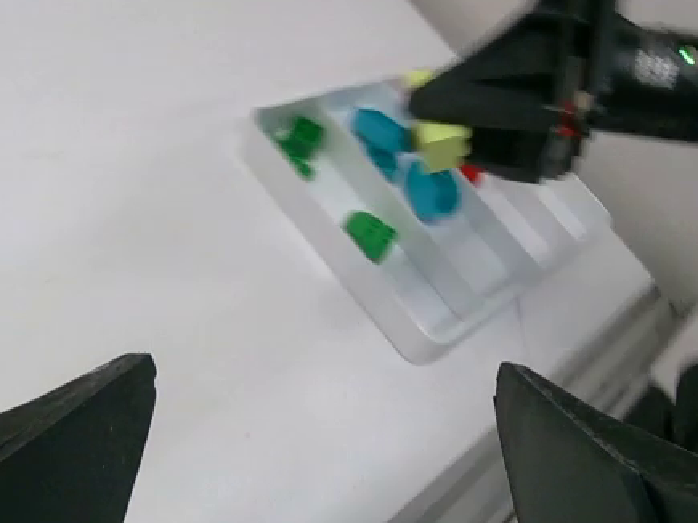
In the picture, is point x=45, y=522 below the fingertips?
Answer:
yes
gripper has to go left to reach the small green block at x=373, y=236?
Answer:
no
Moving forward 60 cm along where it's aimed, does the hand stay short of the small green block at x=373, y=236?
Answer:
no
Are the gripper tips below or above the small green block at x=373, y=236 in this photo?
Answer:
below
